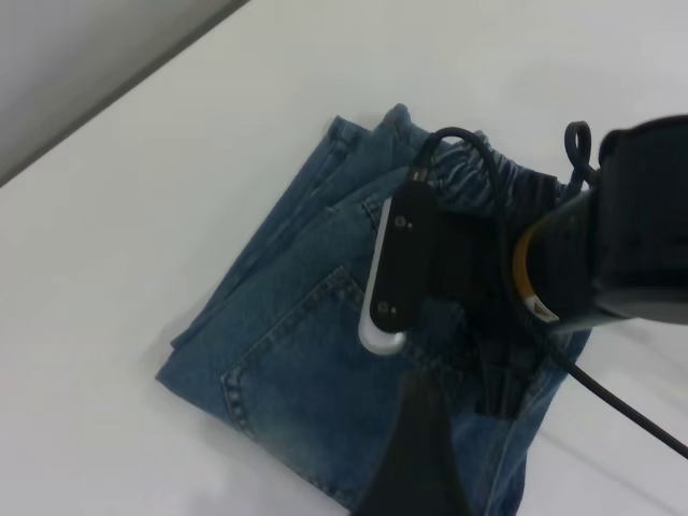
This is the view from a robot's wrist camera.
[request] Give a pixel on the pants, and its distance along the optical axis in mm. Don't guess: give none if it isn't shown.
[reply] (291, 364), 413 millimeters
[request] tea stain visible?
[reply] no
[request] I'd like the distance from the camera to the spot at (409, 245). In mm, please.
[reply] 309
[request] Which is nearest the camera out of the spot at (191, 412) and the spot at (571, 44)?
[reply] spot at (191, 412)
